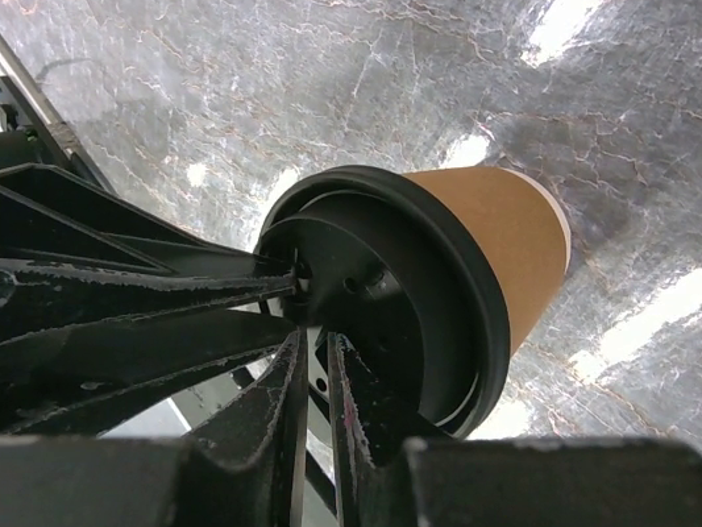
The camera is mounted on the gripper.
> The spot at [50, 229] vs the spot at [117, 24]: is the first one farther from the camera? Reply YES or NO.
NO
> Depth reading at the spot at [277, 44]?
26.5 centimeters
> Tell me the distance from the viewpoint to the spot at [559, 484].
3.3 centimeters
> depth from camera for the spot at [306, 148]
27.3 centimeters
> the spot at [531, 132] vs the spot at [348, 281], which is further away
the spot at [531, 132]
